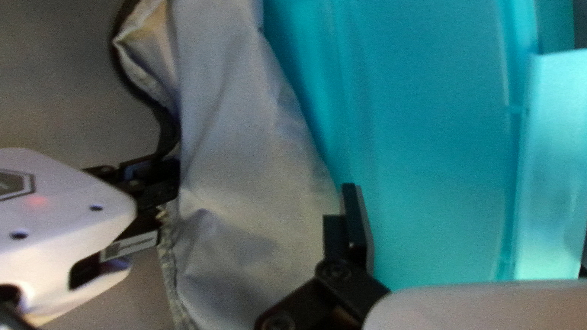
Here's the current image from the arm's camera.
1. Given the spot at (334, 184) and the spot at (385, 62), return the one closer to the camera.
spot at (385, 62)
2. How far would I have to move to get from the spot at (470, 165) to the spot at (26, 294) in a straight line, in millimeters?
191
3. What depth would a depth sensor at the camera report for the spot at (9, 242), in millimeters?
156
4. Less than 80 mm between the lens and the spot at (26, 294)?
no
